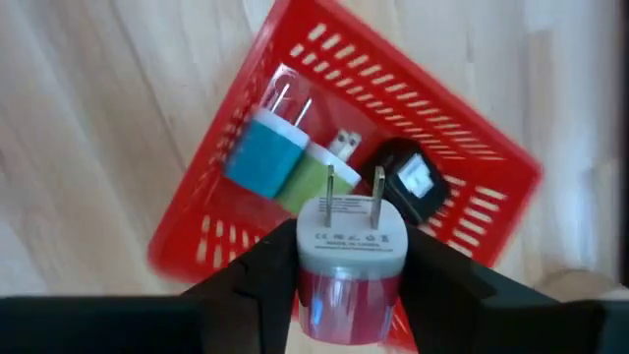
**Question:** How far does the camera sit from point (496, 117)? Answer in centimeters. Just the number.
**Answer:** 21.7

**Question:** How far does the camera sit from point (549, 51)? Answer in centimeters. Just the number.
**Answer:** 22.1

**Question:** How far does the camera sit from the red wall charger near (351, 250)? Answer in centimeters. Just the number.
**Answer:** 7.9

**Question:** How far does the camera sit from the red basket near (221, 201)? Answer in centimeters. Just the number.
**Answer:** 16.5

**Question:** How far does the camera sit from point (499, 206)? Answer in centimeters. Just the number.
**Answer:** 17.0

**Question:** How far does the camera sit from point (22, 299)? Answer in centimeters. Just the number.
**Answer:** 3.6

